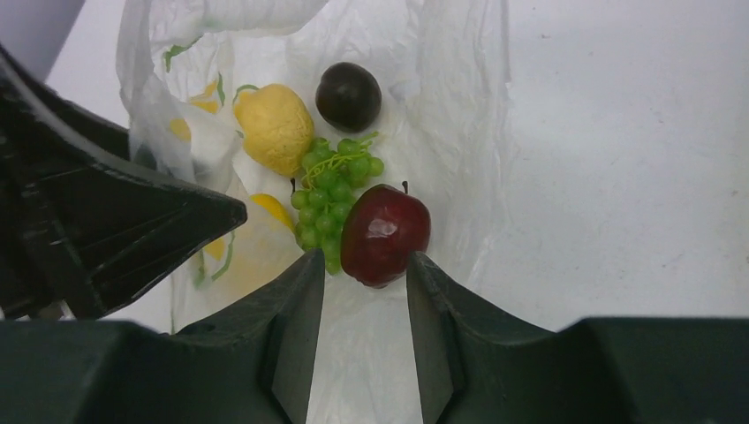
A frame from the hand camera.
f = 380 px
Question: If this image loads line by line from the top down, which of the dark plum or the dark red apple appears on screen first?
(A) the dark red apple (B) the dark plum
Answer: B

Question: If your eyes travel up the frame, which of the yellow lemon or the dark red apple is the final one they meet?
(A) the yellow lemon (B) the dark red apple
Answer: A

